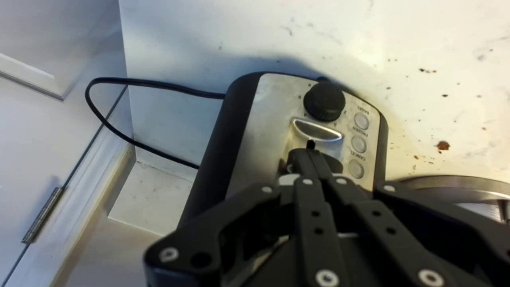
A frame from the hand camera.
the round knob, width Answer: 0.028 m
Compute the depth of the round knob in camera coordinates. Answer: 0.200 m
